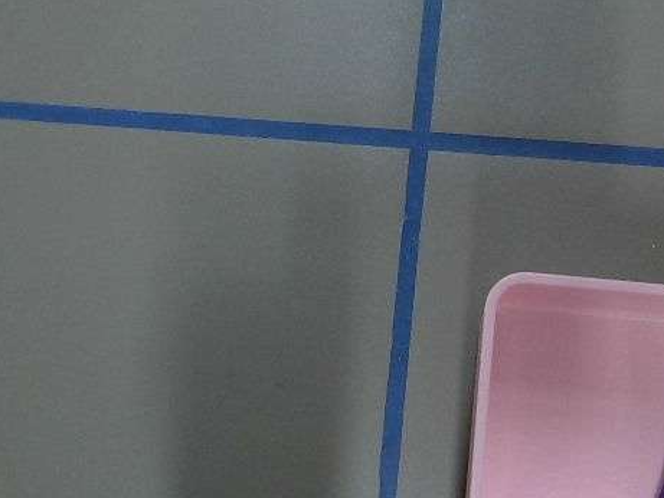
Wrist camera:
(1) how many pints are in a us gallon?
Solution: 8 pints
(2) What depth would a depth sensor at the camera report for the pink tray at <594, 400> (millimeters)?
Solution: 336 mm
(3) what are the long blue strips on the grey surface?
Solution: looks like blue tape
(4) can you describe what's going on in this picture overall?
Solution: it's a close view looking down on a plain grey surface with two strips of blue tape crossing each other. part of a pink plastic container pokes into the frame at the lower right. most of the surface is otherwise bare, with some soft shadows on it.
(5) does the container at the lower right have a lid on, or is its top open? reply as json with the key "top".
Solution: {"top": "open"}
